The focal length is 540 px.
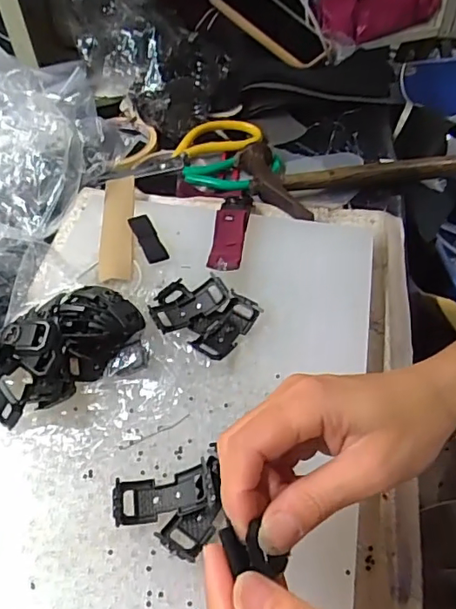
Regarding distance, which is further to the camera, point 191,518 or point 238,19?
point 238,19

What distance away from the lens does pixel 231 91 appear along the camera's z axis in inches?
24.36

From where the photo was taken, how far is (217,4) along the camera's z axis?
677 millimetres

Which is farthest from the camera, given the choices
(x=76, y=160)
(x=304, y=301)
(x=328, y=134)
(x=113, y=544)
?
(x=328, y=134)

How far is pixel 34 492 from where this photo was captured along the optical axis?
0.328 m

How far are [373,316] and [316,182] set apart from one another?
0.561 ft

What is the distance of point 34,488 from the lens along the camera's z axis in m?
0.329

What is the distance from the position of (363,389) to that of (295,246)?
0.232 meters

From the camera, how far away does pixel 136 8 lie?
0.630 metres

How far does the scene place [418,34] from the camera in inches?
29.55

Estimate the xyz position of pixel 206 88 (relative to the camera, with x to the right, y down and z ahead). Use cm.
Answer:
(-2.5, -25.2, 62.0)

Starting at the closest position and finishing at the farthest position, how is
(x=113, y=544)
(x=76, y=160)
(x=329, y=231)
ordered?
1. (x=113, y=544)
2. (x=329, y=231)
3. (x=76, y=160)

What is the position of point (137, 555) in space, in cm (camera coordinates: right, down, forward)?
(-5.1, 14.1, 30.5)

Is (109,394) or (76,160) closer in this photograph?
(109,394)

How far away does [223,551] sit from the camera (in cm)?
22.6

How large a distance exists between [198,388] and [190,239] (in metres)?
0.145

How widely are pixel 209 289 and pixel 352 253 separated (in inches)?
5.39

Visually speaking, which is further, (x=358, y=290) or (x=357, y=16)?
(x=357, y=16)

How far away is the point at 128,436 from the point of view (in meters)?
0.350

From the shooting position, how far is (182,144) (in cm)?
59.2

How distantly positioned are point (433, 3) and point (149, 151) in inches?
18.15

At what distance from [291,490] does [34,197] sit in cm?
33.3

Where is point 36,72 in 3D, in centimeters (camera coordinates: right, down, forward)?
(-21.4, -26.0, 59.6)
